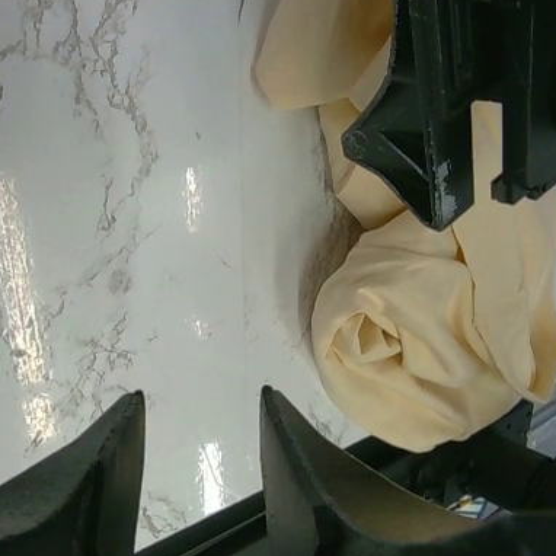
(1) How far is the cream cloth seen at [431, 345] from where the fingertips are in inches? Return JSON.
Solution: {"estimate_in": 10.0}
